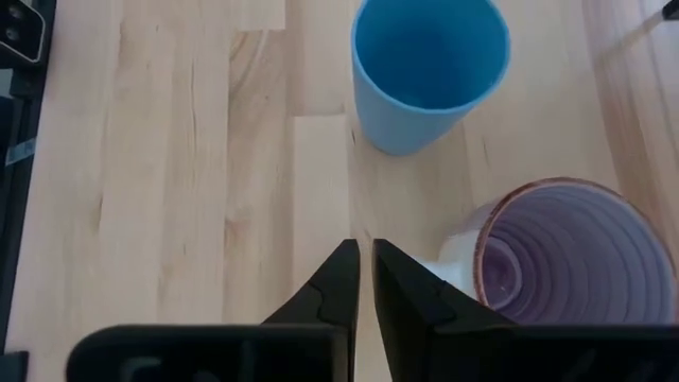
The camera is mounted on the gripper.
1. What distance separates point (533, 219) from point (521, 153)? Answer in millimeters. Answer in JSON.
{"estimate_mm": 91}
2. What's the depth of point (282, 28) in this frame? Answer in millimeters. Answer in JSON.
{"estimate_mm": 282}
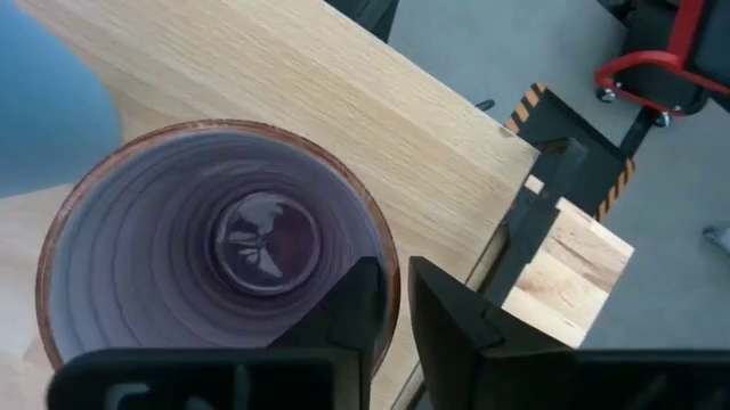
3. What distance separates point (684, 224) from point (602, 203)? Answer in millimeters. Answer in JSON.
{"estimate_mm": 344}
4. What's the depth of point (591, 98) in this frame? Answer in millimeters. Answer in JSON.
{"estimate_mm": 1241}
